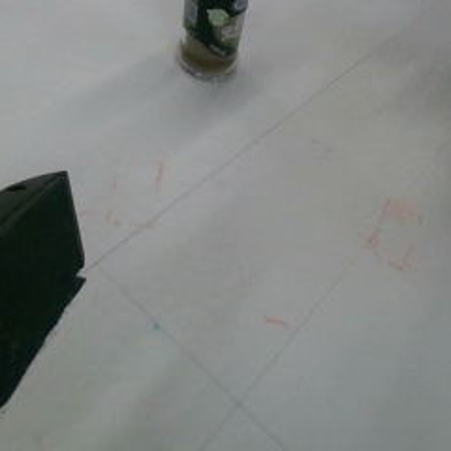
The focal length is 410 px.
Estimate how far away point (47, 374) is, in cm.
16.5
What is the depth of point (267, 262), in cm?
21.5
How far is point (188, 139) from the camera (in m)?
0.24
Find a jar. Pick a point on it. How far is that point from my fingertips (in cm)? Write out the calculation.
Where the fingertips would meet: at (277, 208), depth ≈ 10.8 cm
Jar: at (211, 36), depth ≈ 24.6 cm
Forward = object depth - fingertip depth = 24.6 - 10.8 = 13.8 cm
Right of the fingertips ≈ -3.4 cm
Down from the fingertips ≈ -11.0 cm
Straight-line distance = sqrt(forward^2 + right^2 + down^2) = sqrt(13.8^2 + (-3.4)^2 + (-11.0)^2) = 18.0 cm
